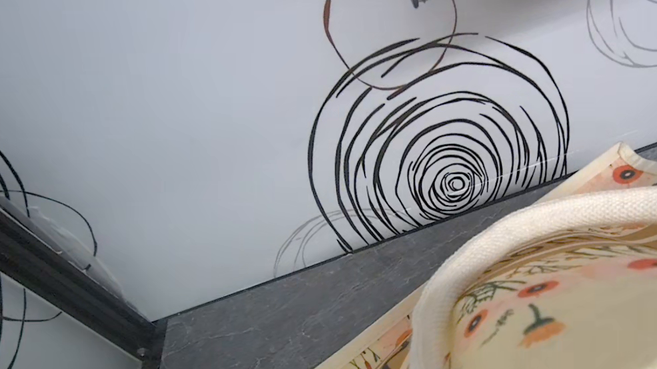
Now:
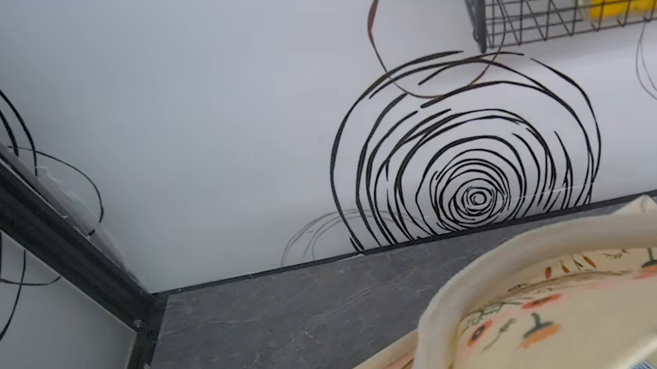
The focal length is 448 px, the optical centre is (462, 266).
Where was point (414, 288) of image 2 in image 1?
[403, 277]
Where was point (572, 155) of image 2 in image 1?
[542, 128]
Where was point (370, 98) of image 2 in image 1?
[336, 97]
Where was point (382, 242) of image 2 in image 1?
[368, 239]
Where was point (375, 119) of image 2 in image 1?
[345, 117]
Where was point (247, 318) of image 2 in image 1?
[245, 328]
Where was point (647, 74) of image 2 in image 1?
[601, 37]
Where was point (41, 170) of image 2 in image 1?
[33, 210]
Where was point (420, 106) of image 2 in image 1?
[386, 98]
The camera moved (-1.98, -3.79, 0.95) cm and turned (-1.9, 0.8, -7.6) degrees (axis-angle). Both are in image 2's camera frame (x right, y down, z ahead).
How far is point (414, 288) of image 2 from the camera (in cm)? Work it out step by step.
Same point in image 1: (403, 277)
Lens distortion: small
With the camera's turn undone = (403, 277) rotated by (1.9, -0.8, 7.6) degrees = (397, 254)
Shift in y = 254 − 288 = -34 px
Pixels from centre = 254 − 266 = -12 px
Depth = (focal length × move down − pixels from centre × move ahead) ÷ shift = (448 × (-3.79) − (-12) × 0.95) ÷ (-34) = (-1697.92 − (-11.4)) ÷ (-34) = -1686.52 ÷ (-34) = 49.6 cm
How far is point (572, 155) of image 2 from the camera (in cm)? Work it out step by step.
Same point in image 1: (542, 128)
Lens distortion: small, but non-square pixels can throw off triangulation
Depth ≈ 52.3 cm
